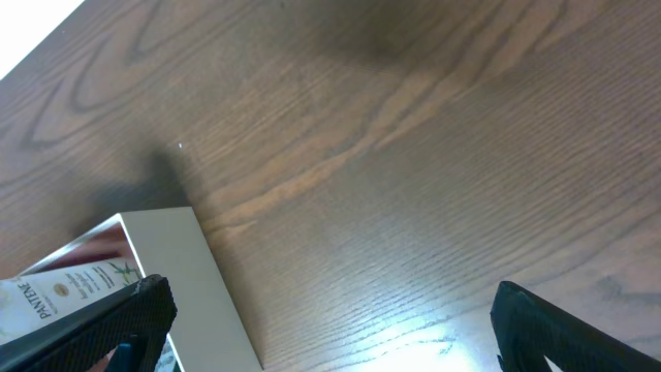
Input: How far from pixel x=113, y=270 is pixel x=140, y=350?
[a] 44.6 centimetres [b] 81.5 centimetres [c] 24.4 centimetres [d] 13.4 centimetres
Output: [c]
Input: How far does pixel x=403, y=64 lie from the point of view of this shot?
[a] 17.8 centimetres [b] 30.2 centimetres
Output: [b]
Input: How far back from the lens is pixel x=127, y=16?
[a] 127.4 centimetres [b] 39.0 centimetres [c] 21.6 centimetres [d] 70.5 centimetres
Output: [b]
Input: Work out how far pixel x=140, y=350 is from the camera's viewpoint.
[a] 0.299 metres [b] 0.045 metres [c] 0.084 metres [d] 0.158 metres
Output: [c]
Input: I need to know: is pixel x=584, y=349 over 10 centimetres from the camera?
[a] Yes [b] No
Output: [b]
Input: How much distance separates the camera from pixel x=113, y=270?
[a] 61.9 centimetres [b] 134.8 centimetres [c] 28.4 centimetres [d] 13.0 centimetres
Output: [c]
